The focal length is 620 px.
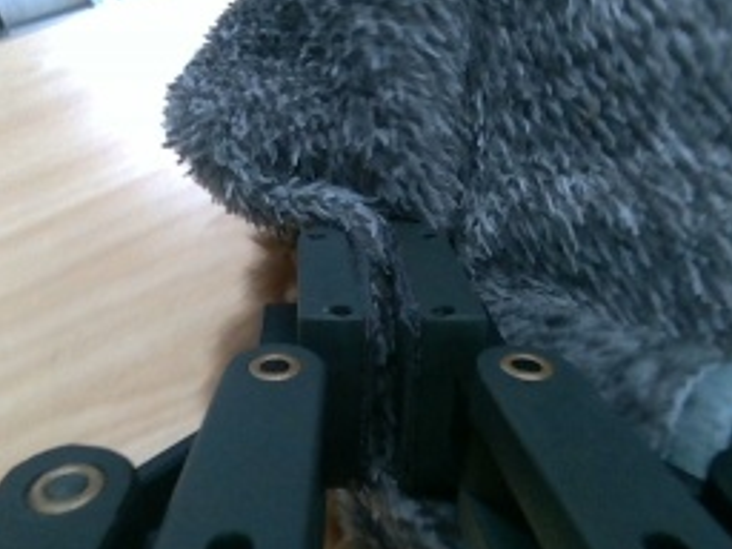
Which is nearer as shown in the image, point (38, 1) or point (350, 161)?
point (350, 161)

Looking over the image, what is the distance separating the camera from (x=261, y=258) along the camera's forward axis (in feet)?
0.856

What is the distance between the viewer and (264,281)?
25.3cm

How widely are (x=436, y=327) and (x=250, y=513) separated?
39mm

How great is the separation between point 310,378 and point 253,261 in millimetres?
191

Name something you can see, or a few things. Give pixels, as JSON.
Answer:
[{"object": "grey cloth", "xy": [579, 155]}]

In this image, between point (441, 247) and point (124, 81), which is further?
point (124, 81)

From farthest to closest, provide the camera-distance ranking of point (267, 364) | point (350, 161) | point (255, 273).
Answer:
point (255, 273) → point (350, 161) → point (267, 364)

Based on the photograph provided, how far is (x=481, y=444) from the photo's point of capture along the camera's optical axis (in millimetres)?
80

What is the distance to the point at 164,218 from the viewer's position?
274mm

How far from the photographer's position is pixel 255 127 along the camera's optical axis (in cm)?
15.0

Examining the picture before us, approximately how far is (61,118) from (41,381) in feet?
0.524

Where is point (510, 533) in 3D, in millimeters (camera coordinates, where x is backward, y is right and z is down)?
(-74, 17, 31)

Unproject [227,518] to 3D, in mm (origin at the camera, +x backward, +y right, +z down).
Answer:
(-53, -12, 21)

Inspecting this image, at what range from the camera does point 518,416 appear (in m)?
0.069

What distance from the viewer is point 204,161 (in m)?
0.147

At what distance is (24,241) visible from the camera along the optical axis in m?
0.267
